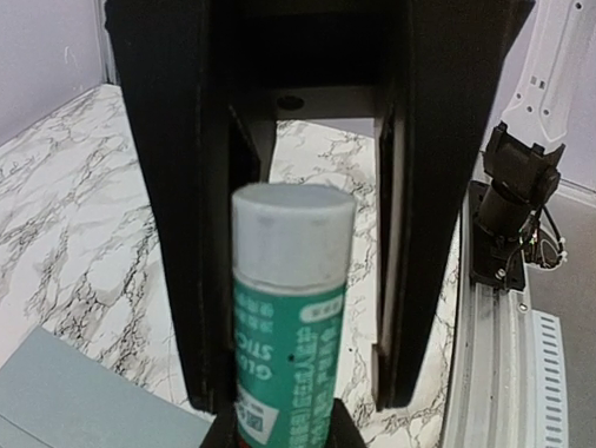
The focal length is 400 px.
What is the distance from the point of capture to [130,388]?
28.2 cm

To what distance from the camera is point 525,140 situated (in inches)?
14.06

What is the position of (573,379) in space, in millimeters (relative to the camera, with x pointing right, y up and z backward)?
(276, -156, -315)

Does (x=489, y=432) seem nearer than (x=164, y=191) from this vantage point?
No

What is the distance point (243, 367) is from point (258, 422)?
0.45 inches

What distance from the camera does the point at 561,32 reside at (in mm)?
278

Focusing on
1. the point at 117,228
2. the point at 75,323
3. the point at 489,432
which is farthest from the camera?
the point at 117,228

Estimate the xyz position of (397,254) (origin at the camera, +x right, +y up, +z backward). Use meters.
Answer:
(0.016, -0.005, -0.061)

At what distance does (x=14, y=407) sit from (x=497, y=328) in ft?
1.473

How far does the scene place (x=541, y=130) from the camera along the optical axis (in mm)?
340

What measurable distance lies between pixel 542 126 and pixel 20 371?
53.6 centimetres

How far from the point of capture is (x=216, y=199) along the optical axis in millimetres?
64

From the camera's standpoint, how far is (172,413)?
0.891 ft

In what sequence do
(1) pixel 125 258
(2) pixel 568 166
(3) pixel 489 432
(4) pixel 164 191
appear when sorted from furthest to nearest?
(2) pixel 568 166
(1) pixel 125 258
(3) pixel 489 432
(4) pixel 164 191

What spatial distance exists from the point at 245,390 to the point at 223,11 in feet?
0.215

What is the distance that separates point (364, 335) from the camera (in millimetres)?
346

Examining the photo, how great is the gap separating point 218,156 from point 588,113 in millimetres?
687

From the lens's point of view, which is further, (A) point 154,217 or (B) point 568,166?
(B) point 568,166

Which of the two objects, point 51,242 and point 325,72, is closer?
point 325,72

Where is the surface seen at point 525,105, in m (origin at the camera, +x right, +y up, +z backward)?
(0.230, 0.116, -0.344)

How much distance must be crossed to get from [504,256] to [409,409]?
228 mm

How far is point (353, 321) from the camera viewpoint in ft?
1.169

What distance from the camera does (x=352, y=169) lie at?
1.778 ft
